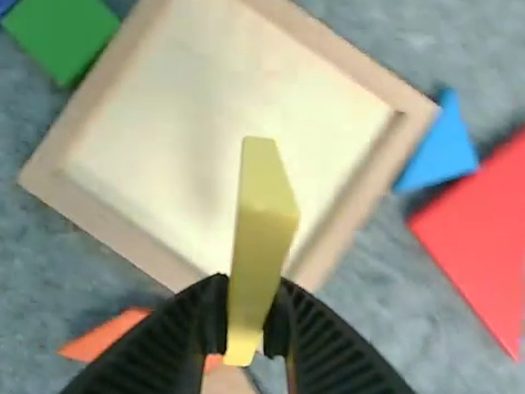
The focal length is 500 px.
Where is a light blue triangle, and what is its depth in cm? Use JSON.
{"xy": [444, 157], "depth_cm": 20.0}
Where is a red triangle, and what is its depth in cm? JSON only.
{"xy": [476, 229], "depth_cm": 19.8}
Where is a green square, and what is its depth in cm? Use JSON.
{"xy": [61, 23], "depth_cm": 19.8}
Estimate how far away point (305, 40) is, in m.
0.202
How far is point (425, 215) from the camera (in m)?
0.199
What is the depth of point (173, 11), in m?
0.203
